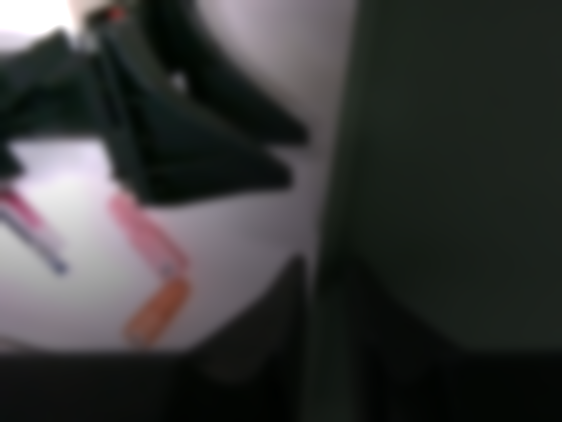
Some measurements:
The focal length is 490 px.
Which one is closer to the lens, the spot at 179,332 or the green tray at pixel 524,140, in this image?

green tray at pixel 524,140

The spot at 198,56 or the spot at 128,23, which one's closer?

spot at 128,23

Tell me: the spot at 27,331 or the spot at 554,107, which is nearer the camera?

spot at 554,107

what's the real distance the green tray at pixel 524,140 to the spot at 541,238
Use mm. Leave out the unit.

29

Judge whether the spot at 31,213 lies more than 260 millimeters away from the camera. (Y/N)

Y

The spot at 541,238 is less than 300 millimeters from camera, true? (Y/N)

Y

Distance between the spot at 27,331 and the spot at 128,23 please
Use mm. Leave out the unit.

378

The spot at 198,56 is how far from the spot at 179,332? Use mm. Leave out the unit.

257

